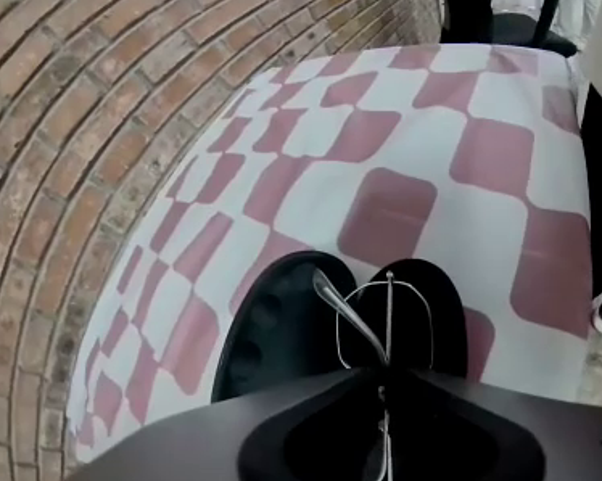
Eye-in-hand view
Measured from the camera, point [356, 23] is 69.6 centimetres away.
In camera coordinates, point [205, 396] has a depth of 20.1 centimetres.
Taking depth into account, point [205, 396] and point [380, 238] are 20.6 centimetres apart.
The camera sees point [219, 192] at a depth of 33.2 centimetres.
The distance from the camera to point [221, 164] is 36.9 centimetres.
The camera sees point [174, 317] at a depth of 26.8 centimetres.
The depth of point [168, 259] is 33.0 centimetres.
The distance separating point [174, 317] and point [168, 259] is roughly 9.3 centimetres.
